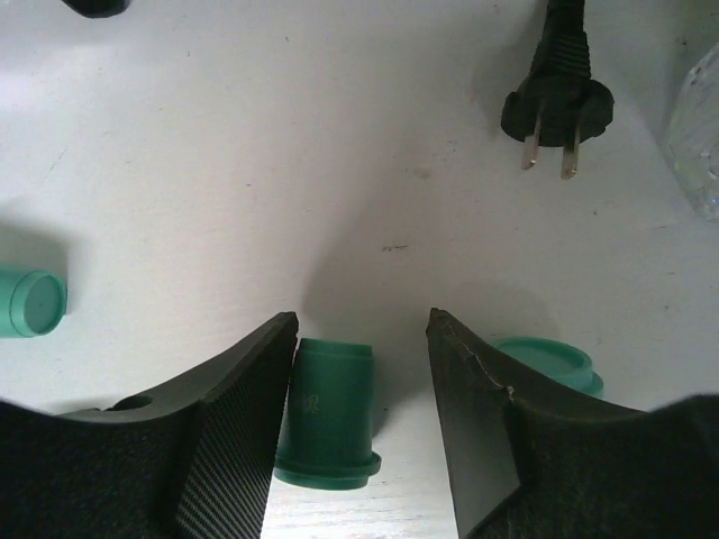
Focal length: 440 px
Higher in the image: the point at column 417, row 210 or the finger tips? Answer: The point at column 417, row 210.
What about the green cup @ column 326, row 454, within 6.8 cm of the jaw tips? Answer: Yes.
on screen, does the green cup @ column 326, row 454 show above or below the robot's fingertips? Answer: Below.
